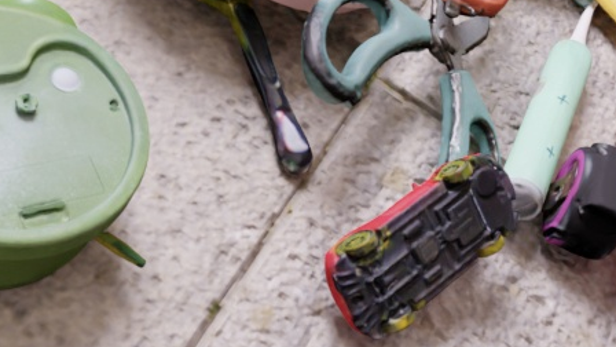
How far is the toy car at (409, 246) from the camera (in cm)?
59.4
